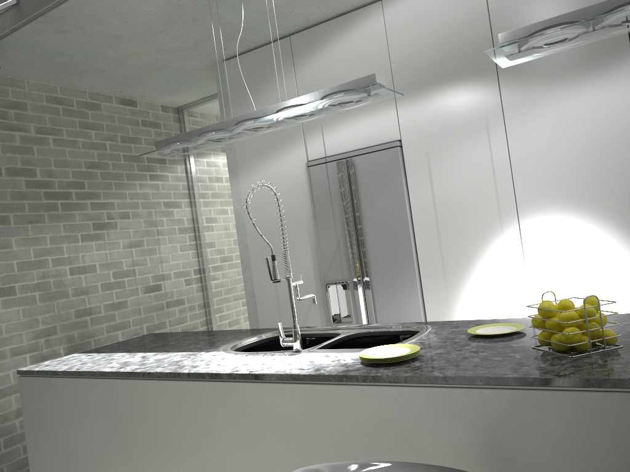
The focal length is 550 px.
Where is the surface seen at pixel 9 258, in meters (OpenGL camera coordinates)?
(-2.23, -0.16, -3.99)

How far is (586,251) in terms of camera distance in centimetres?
311

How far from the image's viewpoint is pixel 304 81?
4.04 m

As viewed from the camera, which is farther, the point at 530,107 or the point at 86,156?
the point at 86,156

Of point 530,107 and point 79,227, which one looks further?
point 79,227

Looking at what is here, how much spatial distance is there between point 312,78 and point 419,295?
5.72 feet

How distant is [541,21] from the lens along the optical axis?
2.01 m

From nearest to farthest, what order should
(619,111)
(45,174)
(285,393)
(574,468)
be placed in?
(574,468), (285,393), (619,111), (45,174)

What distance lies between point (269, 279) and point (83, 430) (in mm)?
1980

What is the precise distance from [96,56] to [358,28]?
1921 millimetres

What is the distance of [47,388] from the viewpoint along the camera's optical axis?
2713mm

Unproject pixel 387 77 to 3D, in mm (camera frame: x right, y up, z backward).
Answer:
(492, 1073, -3682)

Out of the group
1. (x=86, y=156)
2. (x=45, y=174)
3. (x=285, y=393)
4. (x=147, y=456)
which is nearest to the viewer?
(x=285, y=393)

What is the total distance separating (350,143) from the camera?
12.7ft

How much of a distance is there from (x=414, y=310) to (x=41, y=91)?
338 cm

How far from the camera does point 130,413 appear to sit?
2.39 metres

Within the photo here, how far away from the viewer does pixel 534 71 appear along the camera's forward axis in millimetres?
3194

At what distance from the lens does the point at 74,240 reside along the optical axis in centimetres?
445

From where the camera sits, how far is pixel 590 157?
121 inches

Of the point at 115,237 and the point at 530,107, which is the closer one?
the point at 530,107

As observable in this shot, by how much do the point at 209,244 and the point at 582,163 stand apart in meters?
3.57

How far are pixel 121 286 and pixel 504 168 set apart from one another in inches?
130

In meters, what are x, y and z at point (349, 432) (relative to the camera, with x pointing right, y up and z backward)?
(0.11, -0.65, -1.80)
